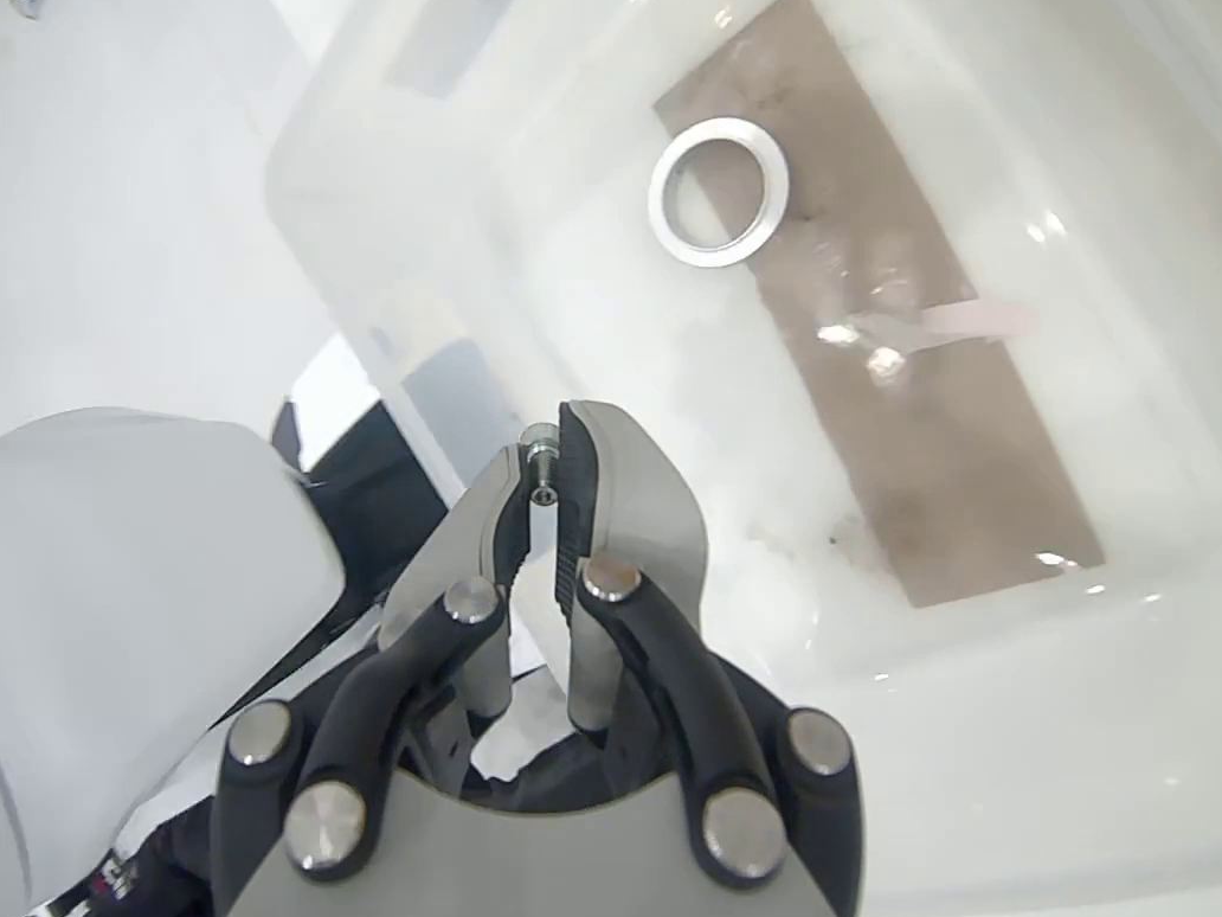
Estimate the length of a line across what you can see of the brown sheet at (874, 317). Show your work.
Real span ≈ 21.7 cm
Edge pixels: (733, 36), (1011, 587)
Span in the image = √((1011 − 733)² + (587 − 36)²) = 617 px
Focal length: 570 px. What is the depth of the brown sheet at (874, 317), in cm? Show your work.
Distance = focal length × real span / span in the image = 570 × 21.7 / 617 = 20.0 cm
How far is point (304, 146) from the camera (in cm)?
19.1
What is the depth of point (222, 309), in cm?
139.3
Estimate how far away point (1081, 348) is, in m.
0.172
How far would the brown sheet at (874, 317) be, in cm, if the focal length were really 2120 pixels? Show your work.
Distance = focal length × real span / span in the image = 2120 × 21.7 / 617 = 74.6 cm
